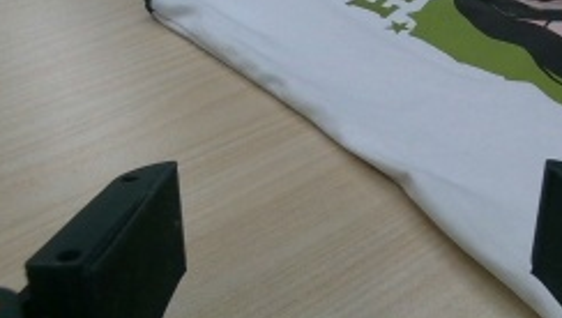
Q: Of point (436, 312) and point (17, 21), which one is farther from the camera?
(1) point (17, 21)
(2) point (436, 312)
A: 1
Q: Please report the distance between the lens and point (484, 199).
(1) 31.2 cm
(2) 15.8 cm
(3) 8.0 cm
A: 2
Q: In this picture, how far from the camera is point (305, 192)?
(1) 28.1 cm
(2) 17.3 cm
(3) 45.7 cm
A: 2
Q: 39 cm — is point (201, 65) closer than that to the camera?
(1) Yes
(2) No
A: 1
